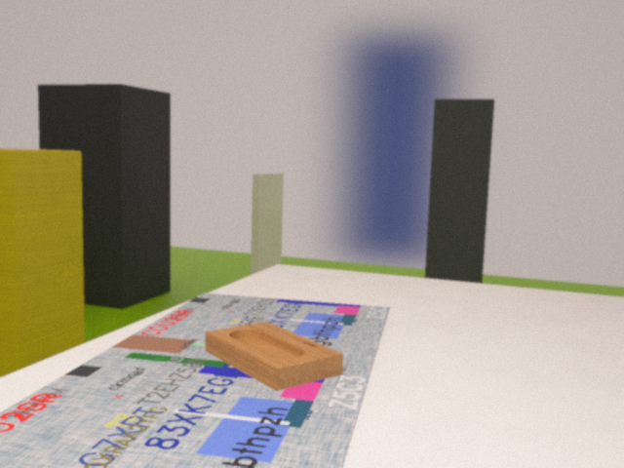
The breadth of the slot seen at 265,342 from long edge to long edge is 33 millimetres.
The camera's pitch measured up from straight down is 83°.
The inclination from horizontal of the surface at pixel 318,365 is 89°.
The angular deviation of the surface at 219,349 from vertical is 0°.
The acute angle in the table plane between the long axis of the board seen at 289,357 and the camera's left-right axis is 52°.
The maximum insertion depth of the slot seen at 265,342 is 8 millimetres.
